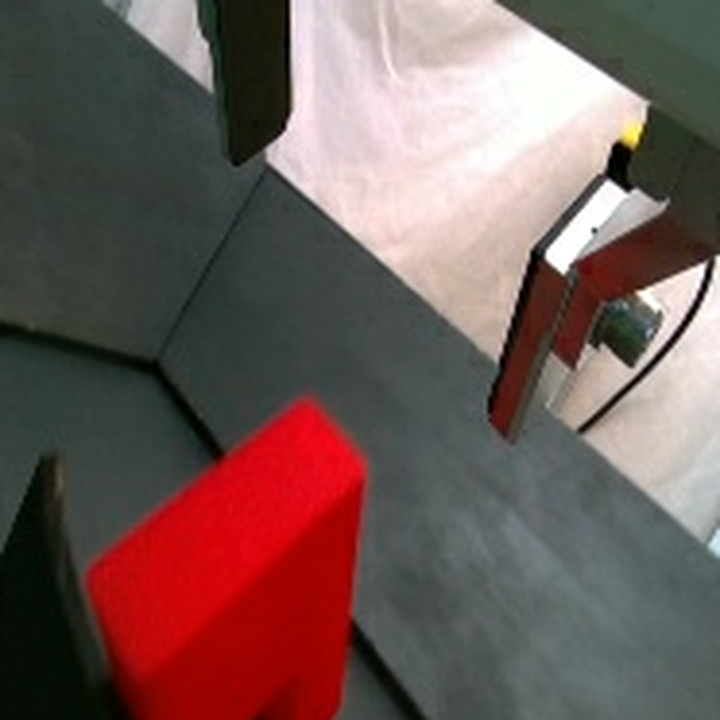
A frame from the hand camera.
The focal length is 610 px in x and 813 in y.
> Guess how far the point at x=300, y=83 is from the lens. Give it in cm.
76 cm
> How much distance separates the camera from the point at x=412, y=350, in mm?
478 mm
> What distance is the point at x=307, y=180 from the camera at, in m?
0.72 m
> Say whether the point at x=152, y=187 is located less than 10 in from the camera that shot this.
Nope
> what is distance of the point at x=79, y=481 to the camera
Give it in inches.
12 in
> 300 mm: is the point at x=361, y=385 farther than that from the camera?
Yep
